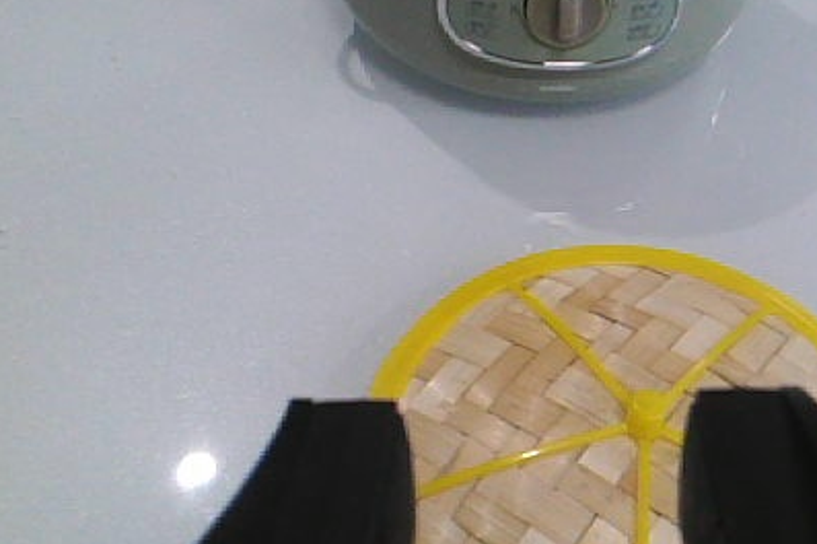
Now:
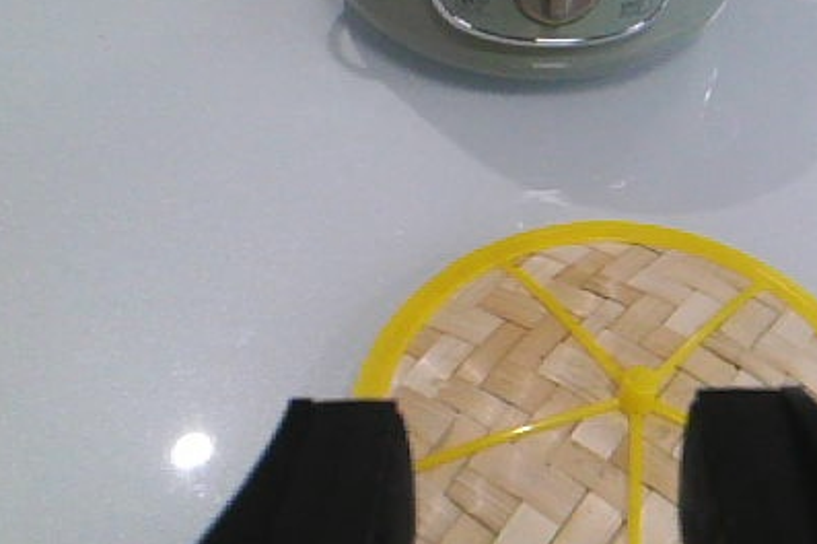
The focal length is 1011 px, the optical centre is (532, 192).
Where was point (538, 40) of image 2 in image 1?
[546, 63]
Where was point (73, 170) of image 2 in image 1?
[84, 191]
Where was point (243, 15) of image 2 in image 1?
[254, 37]
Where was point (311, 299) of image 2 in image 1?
[320, 321]
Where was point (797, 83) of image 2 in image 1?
[804, 105]
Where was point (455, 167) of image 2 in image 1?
[464, 190]
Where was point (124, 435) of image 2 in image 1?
[133, 457]
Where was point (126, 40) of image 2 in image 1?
[138, 61]
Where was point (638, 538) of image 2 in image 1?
out of view
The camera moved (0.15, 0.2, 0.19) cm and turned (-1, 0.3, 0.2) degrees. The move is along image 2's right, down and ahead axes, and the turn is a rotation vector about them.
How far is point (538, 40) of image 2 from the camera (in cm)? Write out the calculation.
In image 1: (546, 63)
Lens distortion: small
With the camera's turn undone = (546, 63) rotated by (1, -0.3, -0.2) degrees = (540, 45)
Shift in y = 45 - 40 = 5 px, too small to triangulate
Depth ≈ 50.3 cm
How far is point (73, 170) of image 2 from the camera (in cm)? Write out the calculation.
In image 1: (84, 191)
Lens distortion: small
With the camera's turn undone = (84, 191) rotated by (1, -0.3, -0.2) degrees = (78, 175)
Shift in x = 78 - 73 = 5 px, too small to triangulate
Depth ≈ 49.5 cm
